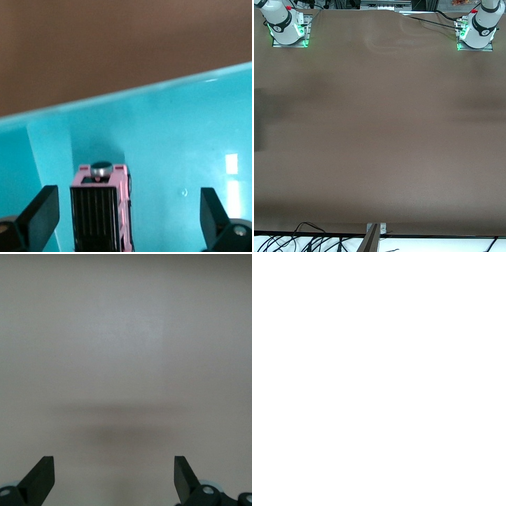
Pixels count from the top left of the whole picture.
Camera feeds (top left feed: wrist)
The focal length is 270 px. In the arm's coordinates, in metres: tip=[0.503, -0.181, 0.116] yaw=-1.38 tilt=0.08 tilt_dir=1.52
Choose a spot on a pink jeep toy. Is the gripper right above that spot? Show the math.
Pink jeep toy: at (101, 215)
Where the gripper would land: (147, 143)
Gap right in the image ~ -0.036 m
Gap up in the image ~ -0.049 m
Image right, in the arm's axes = (cos(yaw), sin(yaw)) = (cos(-1.38), sin(-1.38)) = (0.190, -0.982)
Image up, in the arm's axes = (-sin(yaw), cos(yaw)) = (0.982, 0.190)
Move = gap right * image right + gap up * image up = -0.036 * (0.190, -0.982) + (-0.049) * (0.982, 0.190) = (-0.055, 0.026) m
Goal = tip + move = (0.503, -0.181) + (-0.055, 0.026) = (0.448, -0.155) m
Length of the move = sqrt((-0.055)**2 + 0.026**2) = 0.061 m
Lined up (within 0.02 m)? 0.061 >= 0.02, so no
